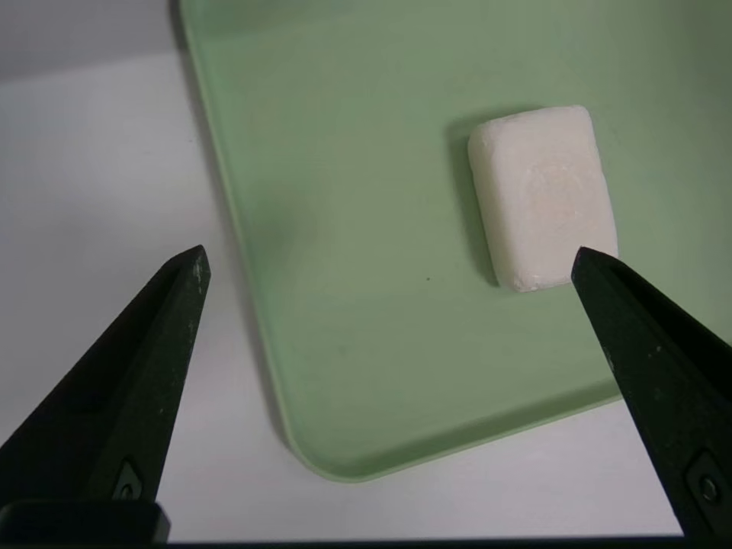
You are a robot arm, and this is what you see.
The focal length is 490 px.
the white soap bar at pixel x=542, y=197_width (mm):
64
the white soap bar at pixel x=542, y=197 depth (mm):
236
